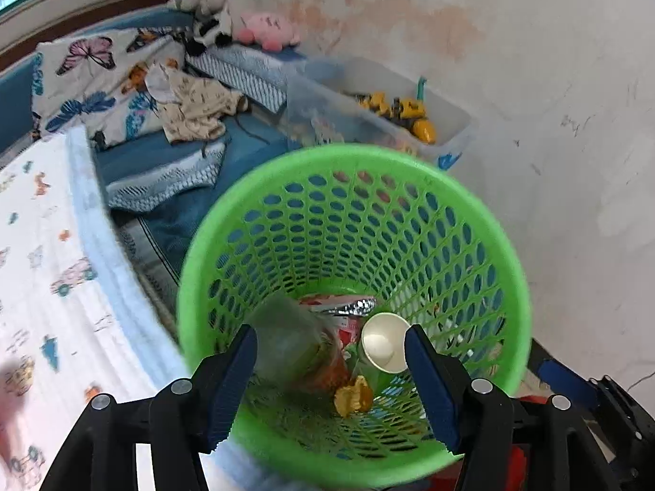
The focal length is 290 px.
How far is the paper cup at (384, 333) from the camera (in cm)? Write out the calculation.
True size: about 7.1 cm
Opposite edges: (383, 371), (386, 312)
Size in pixels = sqrt((386 - 383)^2 + (371 - 312)^2) = 59 px
Depth = focal length * true size / size in pixels = 290 * 7.1 / 59 = 34.9 cm
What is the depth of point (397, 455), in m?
0.16
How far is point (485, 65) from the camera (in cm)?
53.4
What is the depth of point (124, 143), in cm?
68.8
